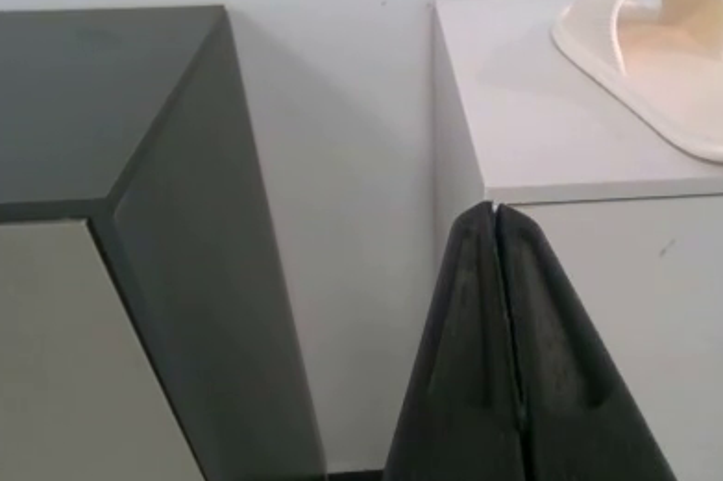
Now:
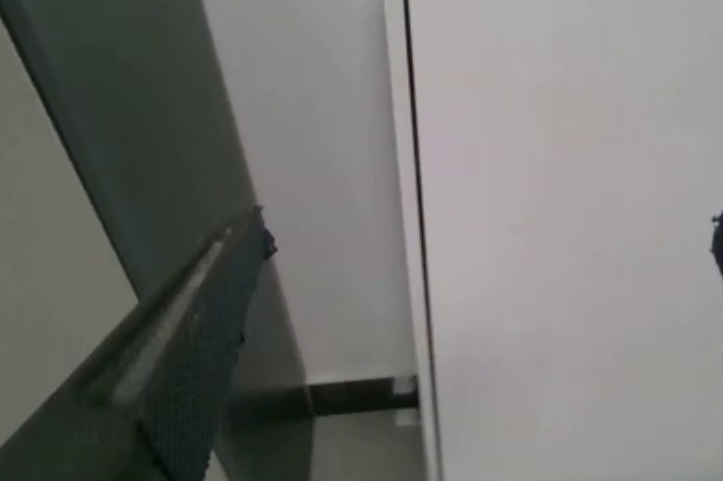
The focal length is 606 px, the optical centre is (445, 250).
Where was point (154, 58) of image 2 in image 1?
[227, 250]
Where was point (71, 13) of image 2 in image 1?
[172, 266]
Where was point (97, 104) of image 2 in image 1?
[188, 340]
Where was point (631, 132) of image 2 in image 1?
[682, 376]
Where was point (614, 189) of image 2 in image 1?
[660, 415]
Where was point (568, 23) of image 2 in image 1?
[638, 304]
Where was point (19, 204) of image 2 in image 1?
[108, 426]
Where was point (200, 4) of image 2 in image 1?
[259, 157]
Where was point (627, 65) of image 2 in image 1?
[687, 332]
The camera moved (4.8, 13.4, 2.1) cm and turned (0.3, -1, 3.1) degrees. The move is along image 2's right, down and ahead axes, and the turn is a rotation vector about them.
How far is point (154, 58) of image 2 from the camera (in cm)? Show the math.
In image 1: (227, 250)
Lens distortion: small
Without the rotation = (227, 250) rotated by (-0.3, 1, -3.1) degrees = (239, 265)
Shift in y = 265 - 58 = 207 px
Pixels from centre = 265 - 250 = 15 px
Depth = (focal length * move down - pixels from centre * move ahead) / shift = (606 * 13.4 - 15 * 2.1) / 207 = (8120.4 - 31.5) / 207 = 8088.9 / 207 = 39.1 cm
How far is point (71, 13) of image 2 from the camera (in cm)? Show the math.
In image 1: (172, 266)
Lens distortion: small
Without the rotation = (172, 266) rotated by (-0.3, 1, -3.1) degrees = (186, 283)
Shift in y = 283 - 13 = 270 px
Pixels from centre = 283 - 250 = 33 px
Depth = (focal length * move down - pixels from centre * move ahead) / shift = (606 * 13.4 - 33 * 2.1) / 270 = (8120.4 - 69.3) / 270 = 8051.1 / 270 = 29.8 cm
